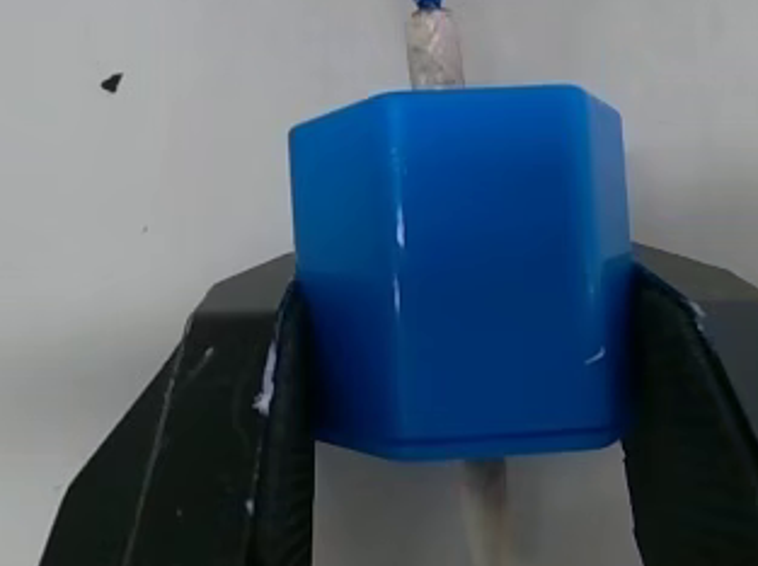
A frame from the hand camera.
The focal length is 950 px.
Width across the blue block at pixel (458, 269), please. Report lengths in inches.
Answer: Maybe 1.2 inches.
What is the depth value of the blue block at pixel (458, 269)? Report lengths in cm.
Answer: About 7.9 centimetres.
